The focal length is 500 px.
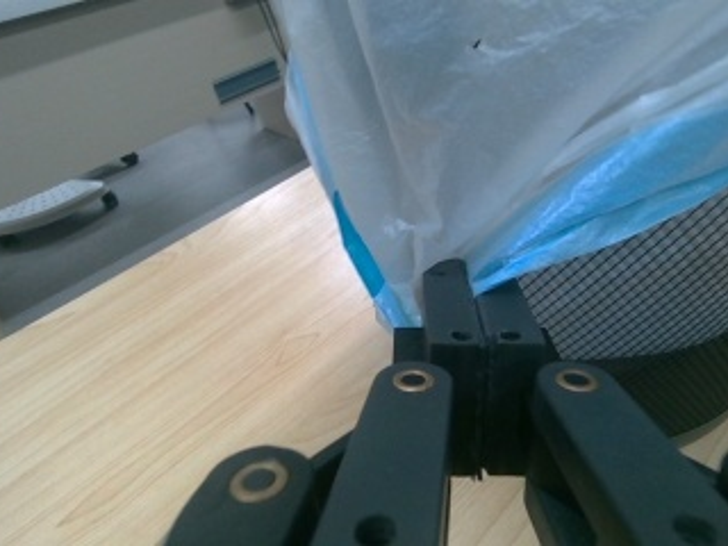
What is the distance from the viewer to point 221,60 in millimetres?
1416

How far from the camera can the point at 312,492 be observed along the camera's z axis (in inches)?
2.23

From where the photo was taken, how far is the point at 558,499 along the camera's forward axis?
6.8cm

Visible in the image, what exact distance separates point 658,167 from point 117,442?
0.29 meters

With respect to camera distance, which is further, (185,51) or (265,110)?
(265,110)

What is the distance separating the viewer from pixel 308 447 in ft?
0.82

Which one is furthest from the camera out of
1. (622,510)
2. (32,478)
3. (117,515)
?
(32,478)

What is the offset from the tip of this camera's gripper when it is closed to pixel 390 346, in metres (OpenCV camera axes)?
(-0.005, 0.036, 0.177)

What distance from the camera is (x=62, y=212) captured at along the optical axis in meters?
1.72

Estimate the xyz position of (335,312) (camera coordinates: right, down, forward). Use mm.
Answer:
(-17, 26, 323)

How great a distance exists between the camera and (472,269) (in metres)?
0.11

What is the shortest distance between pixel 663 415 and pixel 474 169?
0.16 meters

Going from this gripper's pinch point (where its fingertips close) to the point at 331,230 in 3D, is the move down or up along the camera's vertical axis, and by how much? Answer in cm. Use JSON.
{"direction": "up", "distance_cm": 4.1}

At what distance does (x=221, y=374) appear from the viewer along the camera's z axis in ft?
0.99

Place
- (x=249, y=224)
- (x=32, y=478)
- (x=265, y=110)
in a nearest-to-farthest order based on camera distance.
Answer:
(x=32, y=478) → (x=249, y=224) → (x=265, y=110)

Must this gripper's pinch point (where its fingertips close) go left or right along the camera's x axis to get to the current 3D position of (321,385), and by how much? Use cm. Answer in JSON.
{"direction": "left", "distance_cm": 4.4}

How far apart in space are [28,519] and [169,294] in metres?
0.16

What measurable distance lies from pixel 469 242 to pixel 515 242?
13 mm

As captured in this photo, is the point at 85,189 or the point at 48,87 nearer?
the point at 48,87

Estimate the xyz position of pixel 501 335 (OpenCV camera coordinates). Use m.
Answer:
(0.023, 0.010, 0.081)

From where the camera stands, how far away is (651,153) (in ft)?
0.29

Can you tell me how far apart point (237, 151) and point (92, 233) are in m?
0.60

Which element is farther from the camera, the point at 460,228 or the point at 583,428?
the point at 460,228

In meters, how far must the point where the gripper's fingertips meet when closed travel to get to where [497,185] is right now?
0.03

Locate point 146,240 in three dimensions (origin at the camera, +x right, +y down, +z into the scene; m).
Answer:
(-0.674, -0.104, 1.620)

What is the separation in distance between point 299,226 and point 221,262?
6.7cm

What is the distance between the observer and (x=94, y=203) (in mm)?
1862
